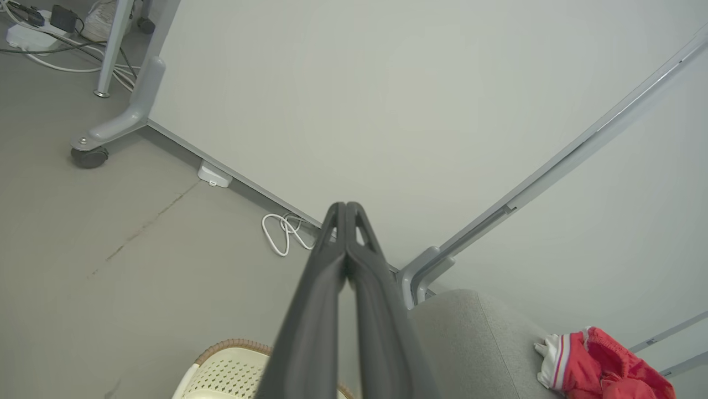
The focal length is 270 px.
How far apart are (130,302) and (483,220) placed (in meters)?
0.909

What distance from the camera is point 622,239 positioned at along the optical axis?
86.5 centimetres

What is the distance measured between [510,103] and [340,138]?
0.438 metres

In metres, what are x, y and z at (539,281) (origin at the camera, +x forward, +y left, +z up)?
(0.985, -0.682, -0.334)

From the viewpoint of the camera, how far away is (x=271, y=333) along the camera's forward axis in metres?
0.607

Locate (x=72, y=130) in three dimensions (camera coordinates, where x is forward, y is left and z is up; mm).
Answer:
(624, 687, 148)

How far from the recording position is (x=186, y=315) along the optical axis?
52.0cm

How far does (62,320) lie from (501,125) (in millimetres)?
972

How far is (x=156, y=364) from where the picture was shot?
43.7 cm

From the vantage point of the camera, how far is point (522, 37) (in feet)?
1.948

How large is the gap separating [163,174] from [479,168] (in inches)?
34.25

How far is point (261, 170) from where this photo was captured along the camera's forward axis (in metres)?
0.784

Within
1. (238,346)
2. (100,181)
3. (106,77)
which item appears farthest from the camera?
(106,77)

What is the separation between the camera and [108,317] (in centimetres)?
43.9

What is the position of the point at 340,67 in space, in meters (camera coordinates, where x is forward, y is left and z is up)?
(0.639, 0.033, 0.292)

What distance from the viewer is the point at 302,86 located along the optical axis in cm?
66.2

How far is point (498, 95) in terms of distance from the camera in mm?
661

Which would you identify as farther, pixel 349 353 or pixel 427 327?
pixel 349 353

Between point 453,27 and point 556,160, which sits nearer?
point 453,27

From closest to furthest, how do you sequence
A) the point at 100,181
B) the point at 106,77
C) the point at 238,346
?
the point at 238,346, the point at 100,181, the point at 106,77

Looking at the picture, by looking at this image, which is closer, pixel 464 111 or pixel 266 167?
pixel 464 111

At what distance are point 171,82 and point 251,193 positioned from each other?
0.375 m

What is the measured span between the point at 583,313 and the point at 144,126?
172.8 centimetres
